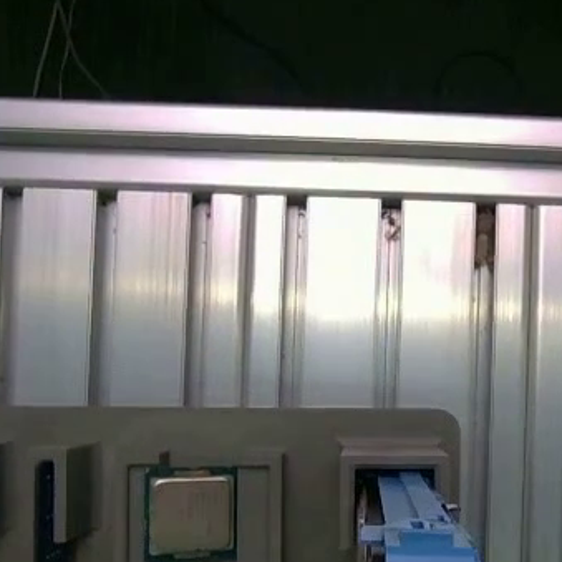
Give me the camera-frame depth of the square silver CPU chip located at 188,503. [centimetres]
About 25.5 centimetres.
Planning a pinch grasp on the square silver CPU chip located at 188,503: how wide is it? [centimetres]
Approximately 3.3 centimetres.
